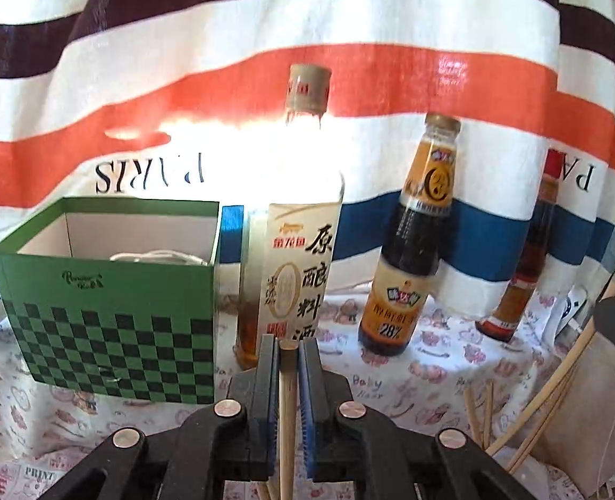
From the viewpoint, the white label at (x=297, y=252) is farther than the open green checkered cardboard box at (x=111, y=316) by approximately 51mm.
The picture puts the pale wooden chopstick at (x=286, y=417) at a depth of 128mm.
The distance from the camera to the printed tabletop at (x=393, y=385) comes out to 297mm.
The distance from the camera to the striped curtain at (x=233, y=39) comes out to 228mm.
In camera coordinates, the gold label at (x=395, y=307) has a depth of 305mm.
The distance between the lens and the spot at pixel (x=414, y=27) is 223mm.
